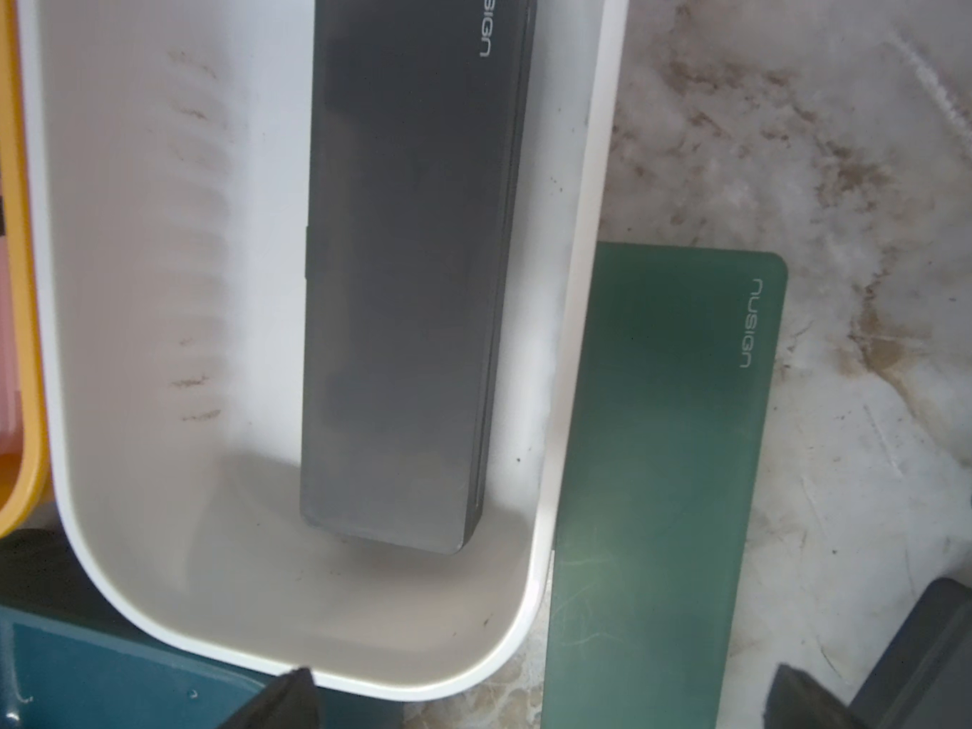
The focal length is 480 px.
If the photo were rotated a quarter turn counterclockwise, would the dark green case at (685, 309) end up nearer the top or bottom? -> Top.
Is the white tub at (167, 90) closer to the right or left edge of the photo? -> Left.
